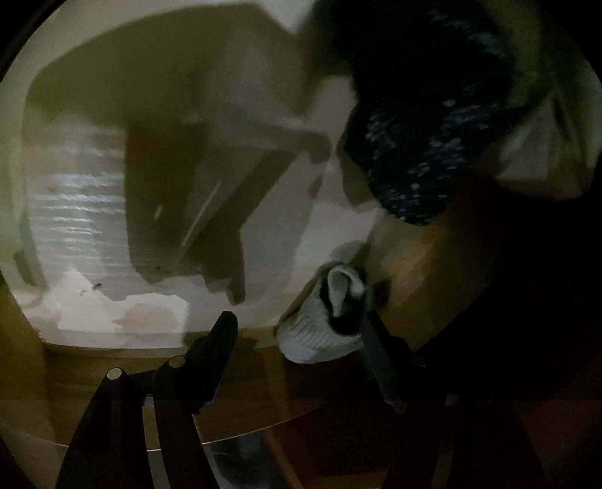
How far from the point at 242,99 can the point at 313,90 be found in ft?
0.085

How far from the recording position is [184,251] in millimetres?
97

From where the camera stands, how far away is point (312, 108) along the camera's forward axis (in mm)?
74

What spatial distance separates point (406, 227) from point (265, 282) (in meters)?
0.106

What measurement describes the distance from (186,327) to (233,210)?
9.2 centimetres

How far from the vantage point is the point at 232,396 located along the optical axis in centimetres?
14.2

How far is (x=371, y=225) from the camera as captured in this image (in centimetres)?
13.7

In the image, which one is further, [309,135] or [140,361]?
[140,361]

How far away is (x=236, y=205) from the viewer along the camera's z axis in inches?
3.64

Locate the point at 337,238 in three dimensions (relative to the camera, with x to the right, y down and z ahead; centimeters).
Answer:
(2.0, -1.0, 13.4)

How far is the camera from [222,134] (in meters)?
0.070

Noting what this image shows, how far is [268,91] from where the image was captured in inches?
2.53

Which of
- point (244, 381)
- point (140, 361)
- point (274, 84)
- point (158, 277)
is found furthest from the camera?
point (244, 381)

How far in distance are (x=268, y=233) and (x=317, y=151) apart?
4.5cm

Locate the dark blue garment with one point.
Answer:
(410,162)

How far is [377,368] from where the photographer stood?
82mm

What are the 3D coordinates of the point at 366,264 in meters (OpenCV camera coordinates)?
(0.047, 0.007, 0.168)

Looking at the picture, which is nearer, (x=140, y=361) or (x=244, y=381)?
(x=140, y=361)
